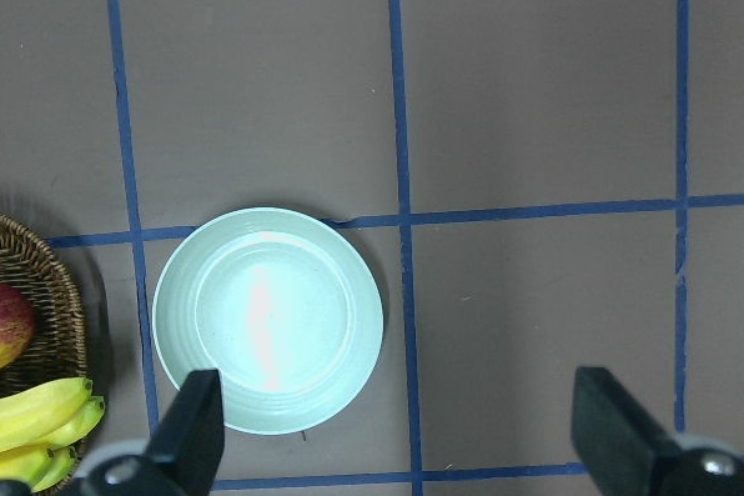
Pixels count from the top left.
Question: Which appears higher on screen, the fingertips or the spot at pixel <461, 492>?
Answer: the fingertips

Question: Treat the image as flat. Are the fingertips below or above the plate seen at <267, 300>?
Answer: below

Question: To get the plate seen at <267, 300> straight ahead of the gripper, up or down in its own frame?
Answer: down

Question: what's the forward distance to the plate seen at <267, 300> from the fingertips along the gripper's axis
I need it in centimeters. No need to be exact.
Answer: about 34 centimeters

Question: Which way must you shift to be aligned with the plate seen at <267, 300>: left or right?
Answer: left

